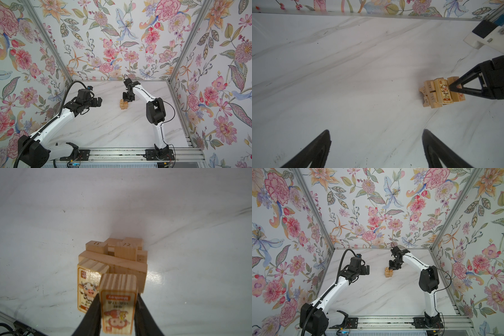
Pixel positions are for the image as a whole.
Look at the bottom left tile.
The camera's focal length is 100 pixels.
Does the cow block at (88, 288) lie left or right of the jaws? left
